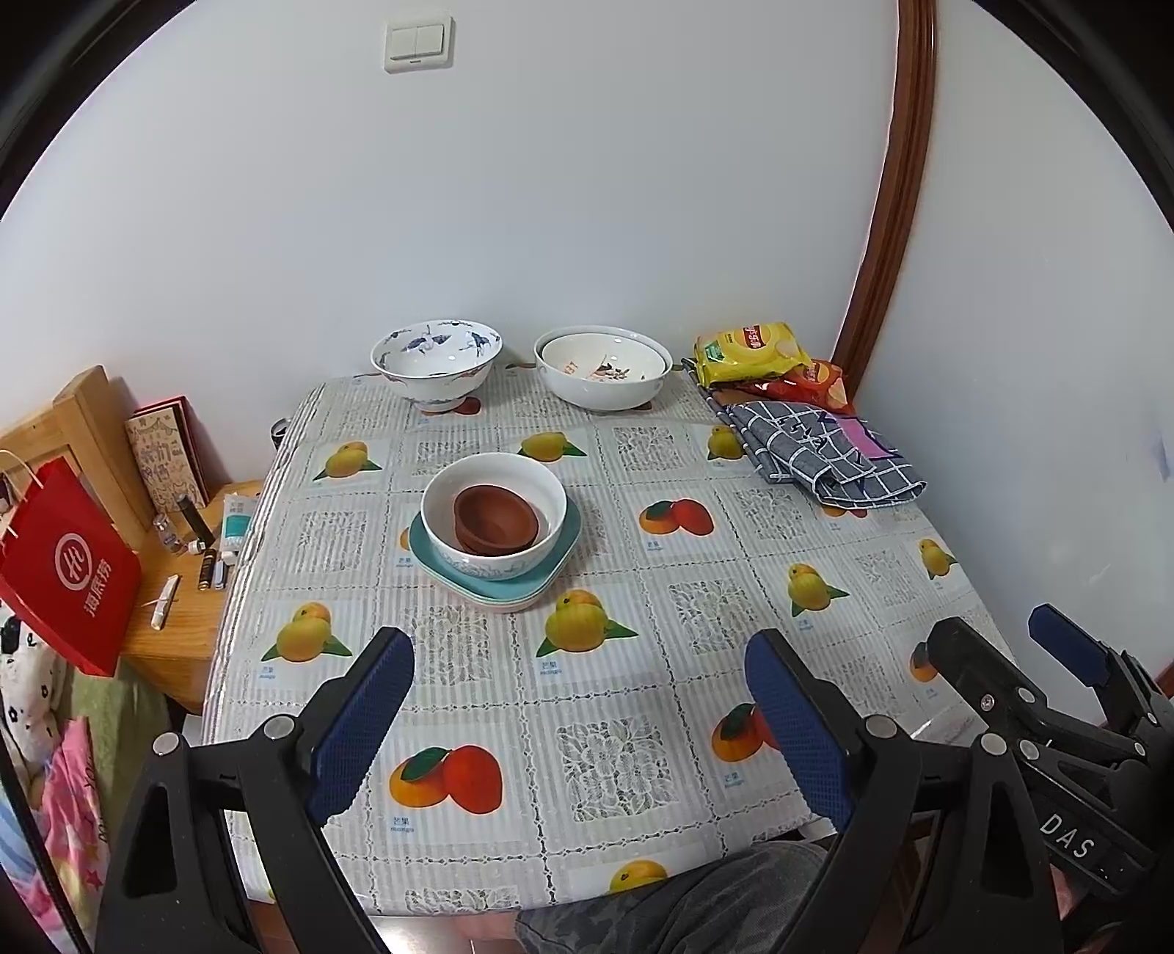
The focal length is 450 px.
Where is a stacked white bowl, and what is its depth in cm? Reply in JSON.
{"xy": [443, 511], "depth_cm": 37.1}
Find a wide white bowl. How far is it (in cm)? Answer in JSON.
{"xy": [602, 364], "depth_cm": 67.3}
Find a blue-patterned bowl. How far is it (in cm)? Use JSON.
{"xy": [436, 360], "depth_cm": 61.9}
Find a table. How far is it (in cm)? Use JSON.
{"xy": [608, 742], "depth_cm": 30.3}
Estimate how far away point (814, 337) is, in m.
0.755
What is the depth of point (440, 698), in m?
0.313
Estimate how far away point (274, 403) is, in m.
0.628
